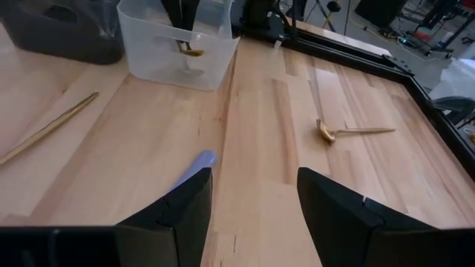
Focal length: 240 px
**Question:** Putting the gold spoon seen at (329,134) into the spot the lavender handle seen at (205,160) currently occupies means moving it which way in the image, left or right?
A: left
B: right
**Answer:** A

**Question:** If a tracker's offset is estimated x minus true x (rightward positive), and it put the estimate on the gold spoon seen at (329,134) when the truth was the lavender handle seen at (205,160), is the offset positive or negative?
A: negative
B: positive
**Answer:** B

